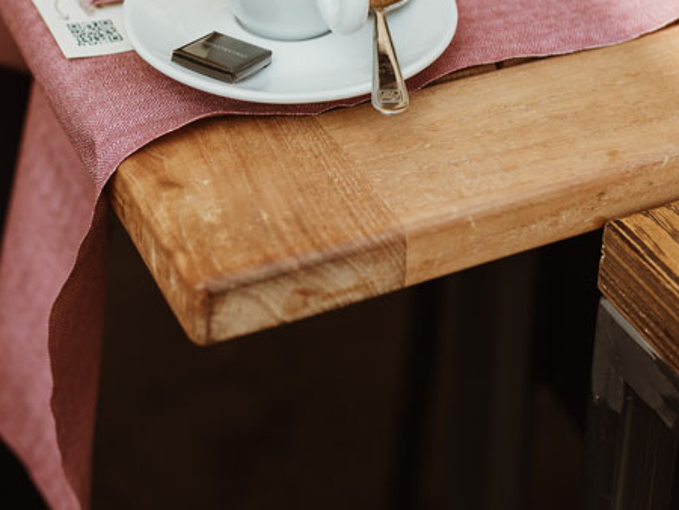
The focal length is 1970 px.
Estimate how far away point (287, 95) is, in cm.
68.0
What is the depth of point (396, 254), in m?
0.643
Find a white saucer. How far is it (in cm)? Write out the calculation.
Position in the image: (294, 64)
Edge pixels: (121, 21), (447, 44)
Size in pixels = sqrt((447 - 121)^2 + (44 - 21)^2) = 327 px
Actual size ≈ 11.8 cm
Distance = focal length * actual size / size in pixels = 1970 * 11.8 / 327 = 71.1 cm
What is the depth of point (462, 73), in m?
0.713
